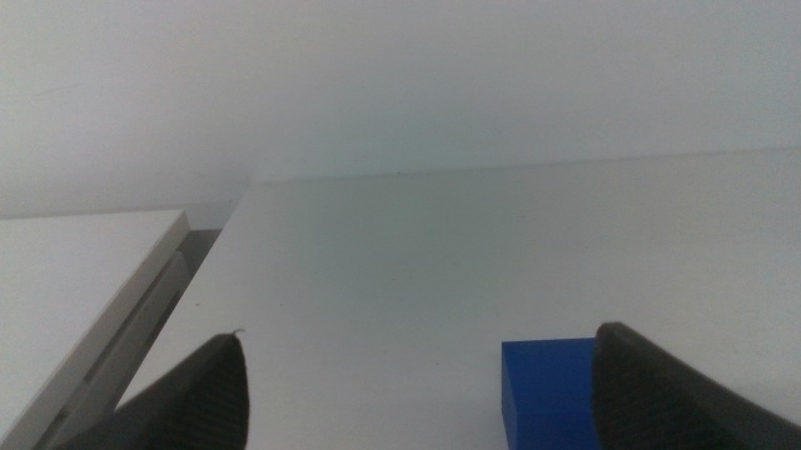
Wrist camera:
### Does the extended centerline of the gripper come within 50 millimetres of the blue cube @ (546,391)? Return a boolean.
false

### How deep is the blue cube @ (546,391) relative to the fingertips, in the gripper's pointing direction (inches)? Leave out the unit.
5.0

